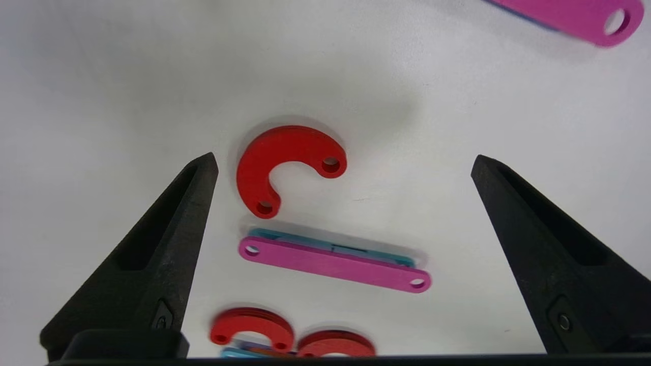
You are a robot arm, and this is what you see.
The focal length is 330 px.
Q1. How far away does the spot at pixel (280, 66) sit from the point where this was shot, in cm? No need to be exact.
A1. 16 centimeters

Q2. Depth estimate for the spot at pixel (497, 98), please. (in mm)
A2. 166 millimeters

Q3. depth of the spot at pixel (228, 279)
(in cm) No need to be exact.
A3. 25 centimeters

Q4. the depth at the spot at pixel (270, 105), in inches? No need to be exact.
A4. 7 inches

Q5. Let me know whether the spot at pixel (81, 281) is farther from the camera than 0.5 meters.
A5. no

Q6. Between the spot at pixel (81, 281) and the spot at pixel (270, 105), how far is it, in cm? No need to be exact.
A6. 23 centimeters

